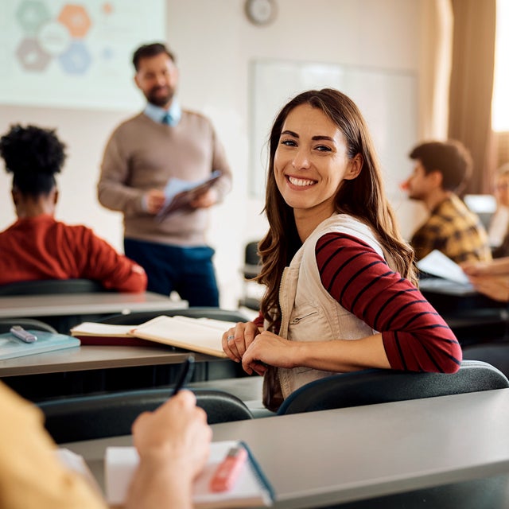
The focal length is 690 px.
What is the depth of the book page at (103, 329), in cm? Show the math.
Edge pixels: (71, 329), (131, 330)
Physical size across the line of sight: about 16.1 cm
Apparent size = sqrt((131 - 71)^2 + (330 - 329)^2) = 60 px
Depth = focal length * physical size / apparent size = 690 * 16.1 / 60 = 185.2 cm
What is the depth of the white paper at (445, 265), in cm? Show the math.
Edge pixels: (416, 263), (469, 281)
Physical size across the line of sight: about 25.1 cm
Apparent size = sqrt((469 - 416)^2 + (281 - 263)^2) = 56 px
Depth = focal length * physical size / apparent size = 690 * 25.1 / 56 = 309.3 cm
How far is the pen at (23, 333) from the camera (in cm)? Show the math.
Edge pixels: (11, 327), (34, 341)
Physical size across the line of sight: about 7.0 cm
Apparent size = sqrt((34 - 11)^2 + (341 - 327)^2) = 27 px
Depth = focal length * physical size / apparent size = 690 * 7.0 / 27 = 178.9 cm
